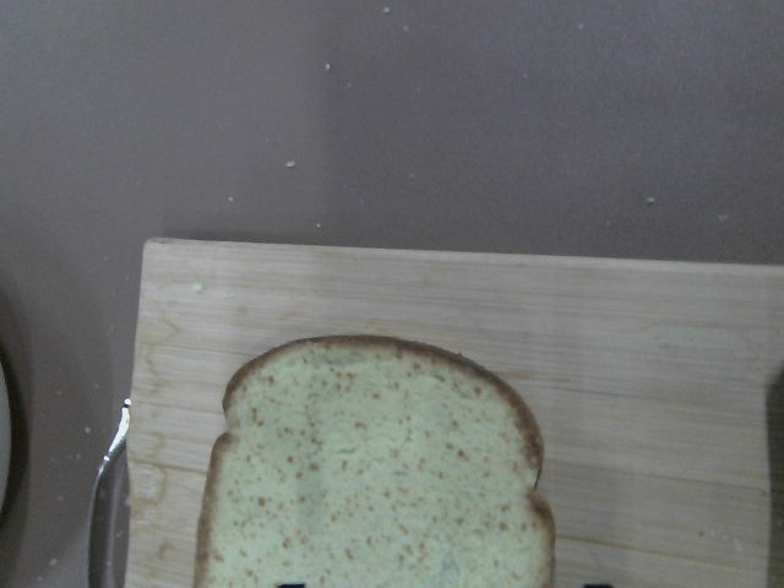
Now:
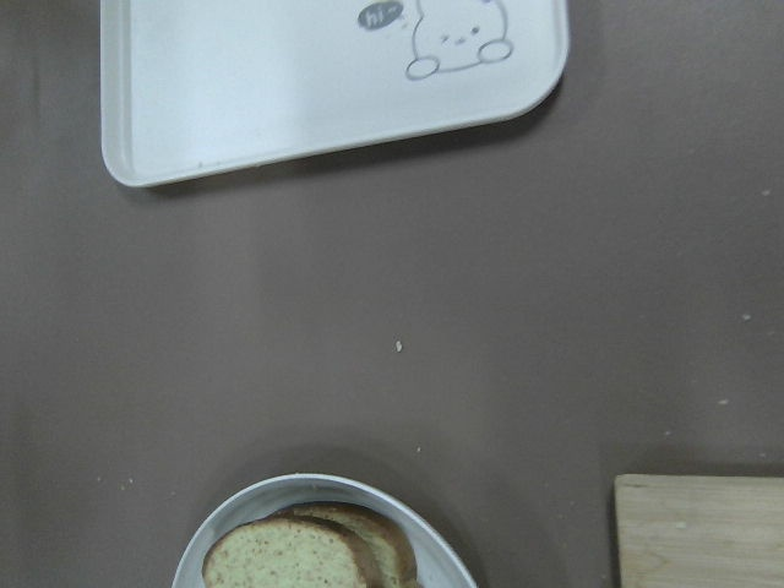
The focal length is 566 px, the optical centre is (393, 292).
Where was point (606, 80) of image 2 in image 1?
out of view
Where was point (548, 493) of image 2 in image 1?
[105, 266]
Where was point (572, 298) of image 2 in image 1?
[162, 39]
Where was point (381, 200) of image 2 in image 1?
out of view
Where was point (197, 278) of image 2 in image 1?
out of view
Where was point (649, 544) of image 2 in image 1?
[165, 311]
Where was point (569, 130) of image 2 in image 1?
out of view
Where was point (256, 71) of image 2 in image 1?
out of view
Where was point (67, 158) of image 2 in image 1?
out of view
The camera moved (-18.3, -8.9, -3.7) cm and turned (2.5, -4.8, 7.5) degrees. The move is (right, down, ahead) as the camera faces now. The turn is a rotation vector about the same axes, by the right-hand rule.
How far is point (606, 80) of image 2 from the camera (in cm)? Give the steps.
Same point in image 1: out of view, so can't triangulate
Depth by eye ≈ 29.1 cm
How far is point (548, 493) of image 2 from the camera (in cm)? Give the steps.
Same point in image 1: (105, 266)
Lens distortion: small
Corrected for the turn = (105, 266) rotated by (-2.5, 4.8, -7.5) degrees = (163, 325)
Parallax in x = 163 - 548 = -385 px
Pixels from centre = 163 - 393 = -230 px
Depth = (focal length · move right - pixels from centre · move ahead) / parallax = (566 · (-18.3) - (-230) · (-3.7)) / (-385) = (-10357.8 - 851) / (-385) = -11208.8 / (-385) = 29.1 cm
